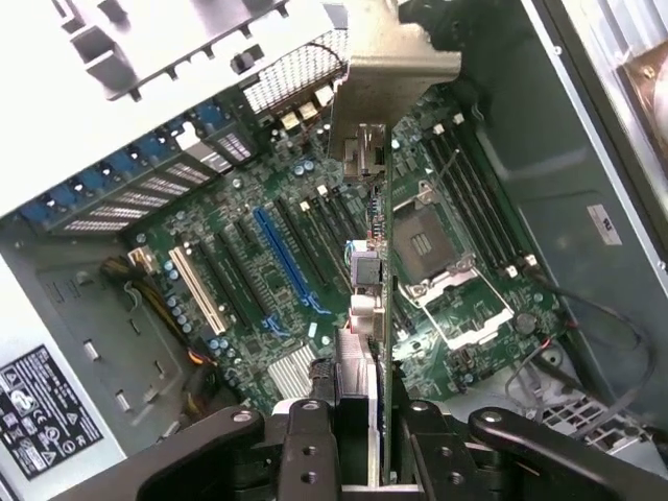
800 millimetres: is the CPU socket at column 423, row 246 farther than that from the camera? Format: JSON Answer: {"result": false}
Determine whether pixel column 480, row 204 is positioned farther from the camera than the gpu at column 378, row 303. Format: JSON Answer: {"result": true}
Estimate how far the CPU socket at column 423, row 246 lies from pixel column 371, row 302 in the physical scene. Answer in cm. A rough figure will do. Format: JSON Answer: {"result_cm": 25}
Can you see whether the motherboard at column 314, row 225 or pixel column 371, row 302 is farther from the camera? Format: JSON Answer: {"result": "motherboard at column 314, row 225"}
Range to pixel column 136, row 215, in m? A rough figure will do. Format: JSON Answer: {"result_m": 0.34}
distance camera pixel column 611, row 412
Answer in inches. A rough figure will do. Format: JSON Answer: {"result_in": 12}
